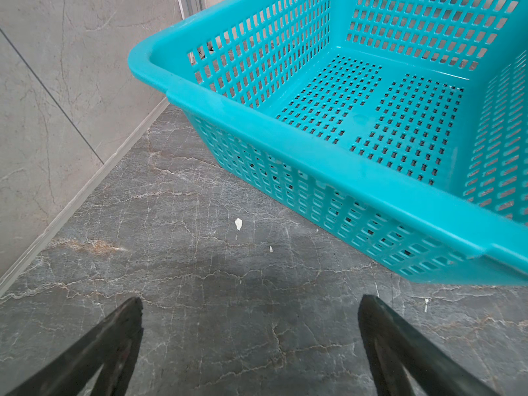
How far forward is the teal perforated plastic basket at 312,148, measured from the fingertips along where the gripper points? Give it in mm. 21
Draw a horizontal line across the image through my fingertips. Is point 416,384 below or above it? below
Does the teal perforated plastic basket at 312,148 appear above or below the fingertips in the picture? above
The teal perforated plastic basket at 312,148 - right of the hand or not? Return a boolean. true
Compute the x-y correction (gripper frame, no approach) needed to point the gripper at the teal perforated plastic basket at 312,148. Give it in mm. right: 24, then up: 63
